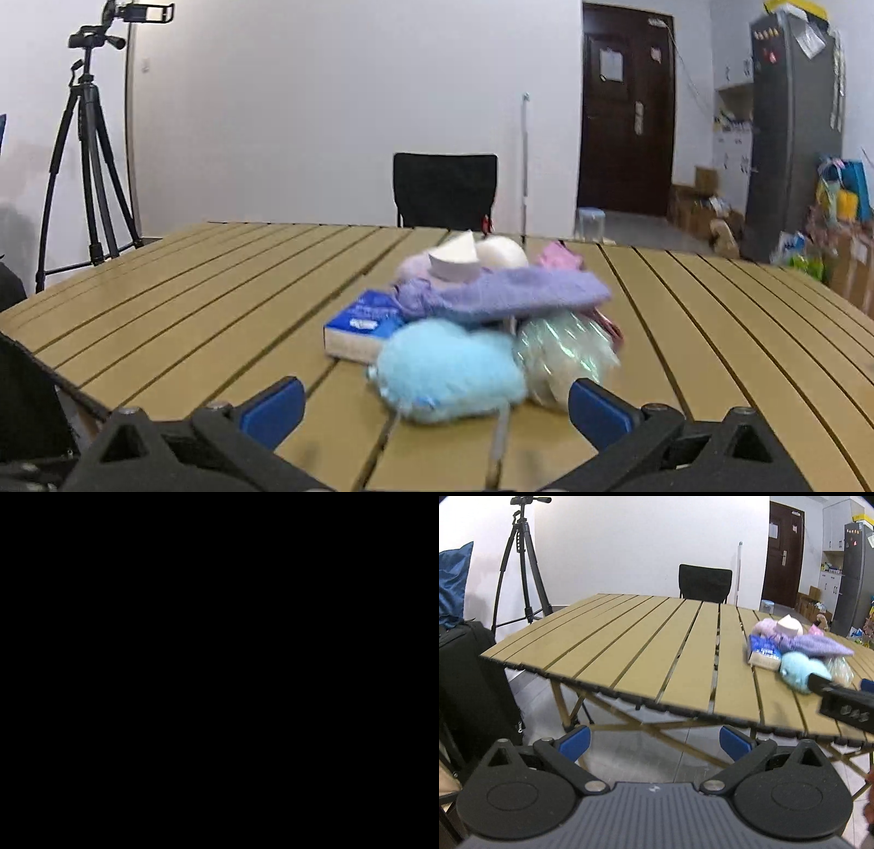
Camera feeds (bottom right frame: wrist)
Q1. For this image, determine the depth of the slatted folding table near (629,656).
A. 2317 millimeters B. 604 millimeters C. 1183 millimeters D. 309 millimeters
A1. D

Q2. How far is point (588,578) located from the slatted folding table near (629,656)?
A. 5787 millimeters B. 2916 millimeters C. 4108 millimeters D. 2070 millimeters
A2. D

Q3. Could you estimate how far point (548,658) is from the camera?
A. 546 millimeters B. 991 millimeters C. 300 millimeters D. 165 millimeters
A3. C

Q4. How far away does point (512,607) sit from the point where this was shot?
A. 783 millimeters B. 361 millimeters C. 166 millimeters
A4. A

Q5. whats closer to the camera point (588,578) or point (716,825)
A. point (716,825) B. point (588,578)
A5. A

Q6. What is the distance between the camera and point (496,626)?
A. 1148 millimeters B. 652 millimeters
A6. B

